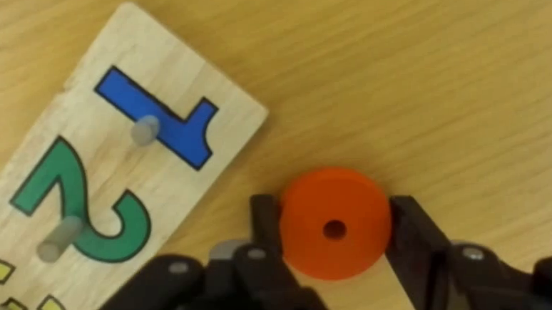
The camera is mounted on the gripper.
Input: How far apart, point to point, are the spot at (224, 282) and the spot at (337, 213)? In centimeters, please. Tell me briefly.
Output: Around 5 centimetres.
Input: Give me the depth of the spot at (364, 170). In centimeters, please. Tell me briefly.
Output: Somewhere near 17 centimetres.
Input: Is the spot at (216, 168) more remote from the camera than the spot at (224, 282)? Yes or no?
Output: Yes.
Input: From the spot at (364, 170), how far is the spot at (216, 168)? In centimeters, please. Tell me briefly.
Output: 5 centimetres or so.
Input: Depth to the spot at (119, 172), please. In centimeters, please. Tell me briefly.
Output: 16 centimetres, roughly.
